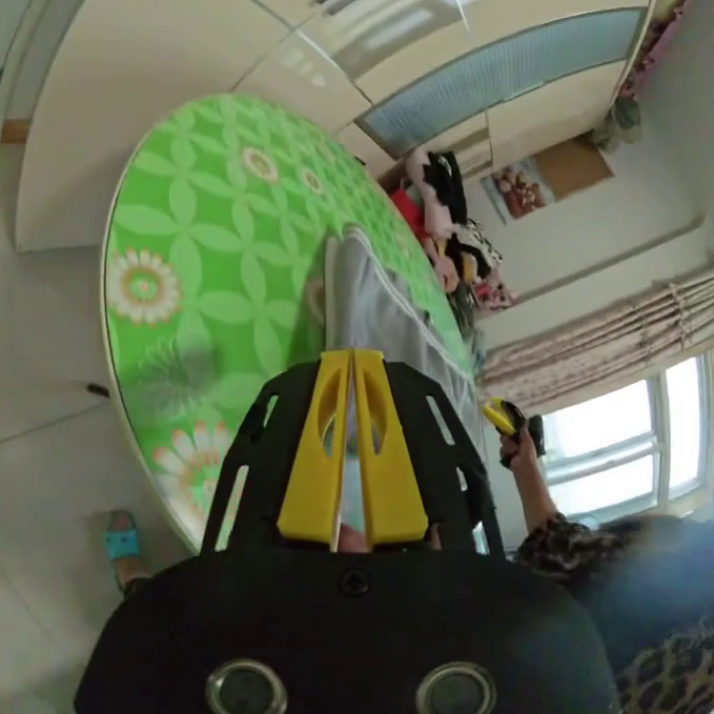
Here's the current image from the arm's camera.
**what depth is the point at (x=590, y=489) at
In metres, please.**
2.507 m

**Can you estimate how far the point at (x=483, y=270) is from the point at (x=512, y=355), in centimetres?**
73.3 cm

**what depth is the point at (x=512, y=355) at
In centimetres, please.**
224.9 cm

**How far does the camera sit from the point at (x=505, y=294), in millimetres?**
2356 mm

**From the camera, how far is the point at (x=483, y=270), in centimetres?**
208.4 cm

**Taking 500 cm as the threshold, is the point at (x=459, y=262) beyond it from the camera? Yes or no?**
no

